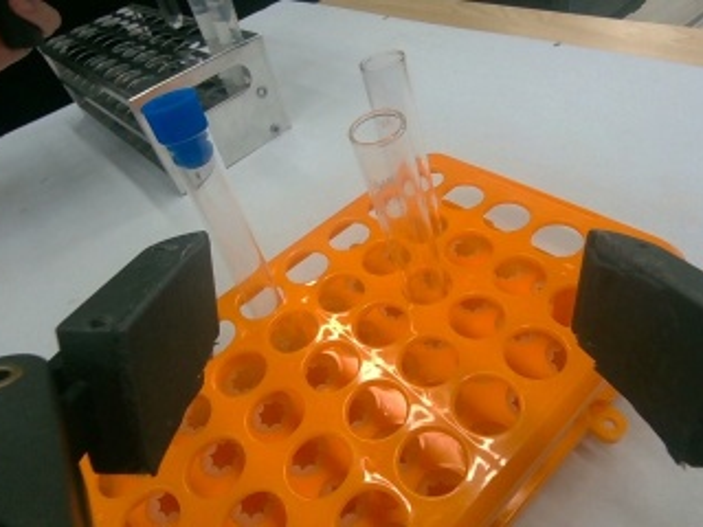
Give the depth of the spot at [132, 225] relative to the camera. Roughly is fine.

0.33 metres.

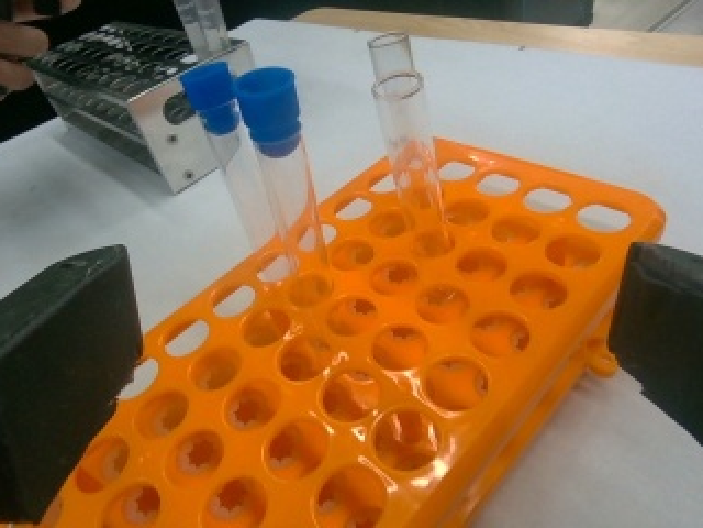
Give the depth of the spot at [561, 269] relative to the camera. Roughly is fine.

0.16 metres.

